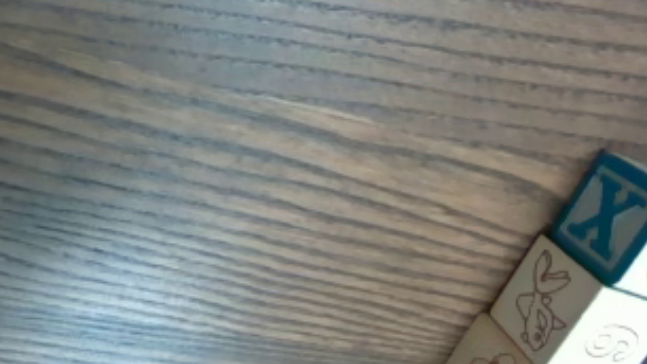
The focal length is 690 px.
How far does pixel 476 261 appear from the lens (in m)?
0.22

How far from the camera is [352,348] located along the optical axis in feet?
0.72

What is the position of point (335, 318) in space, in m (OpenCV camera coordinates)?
(0.003, 0.041, 0.212)

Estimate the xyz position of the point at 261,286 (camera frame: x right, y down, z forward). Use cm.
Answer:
(-1.9, 3.0, 19.9)

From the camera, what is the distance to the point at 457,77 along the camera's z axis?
189 millimetres

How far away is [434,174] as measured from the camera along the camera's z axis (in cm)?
20.0

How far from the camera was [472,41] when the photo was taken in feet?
0.61

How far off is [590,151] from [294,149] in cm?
8.9

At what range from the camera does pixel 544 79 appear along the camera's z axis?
19.8 cm

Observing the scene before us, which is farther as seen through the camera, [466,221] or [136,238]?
[466,221]

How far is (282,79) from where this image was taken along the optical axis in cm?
17.3

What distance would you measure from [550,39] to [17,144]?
0.14m

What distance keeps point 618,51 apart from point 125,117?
134 millimetres

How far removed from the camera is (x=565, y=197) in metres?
0.22

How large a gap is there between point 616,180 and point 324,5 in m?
0.10

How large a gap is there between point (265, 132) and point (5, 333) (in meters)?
0.09

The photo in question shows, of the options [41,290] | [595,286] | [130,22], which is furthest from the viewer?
[595,286]

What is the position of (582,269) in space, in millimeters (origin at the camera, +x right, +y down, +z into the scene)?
(69, 24, 202)

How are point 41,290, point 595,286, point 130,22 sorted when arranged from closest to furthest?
1. point 130,22
2. point 41,290
3. point 595,286

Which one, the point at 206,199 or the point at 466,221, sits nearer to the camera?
the point at 206,199

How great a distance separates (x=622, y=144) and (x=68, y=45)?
0.16 m

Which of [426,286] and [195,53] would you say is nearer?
[195,53]

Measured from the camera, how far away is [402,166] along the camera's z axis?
7.71 inches
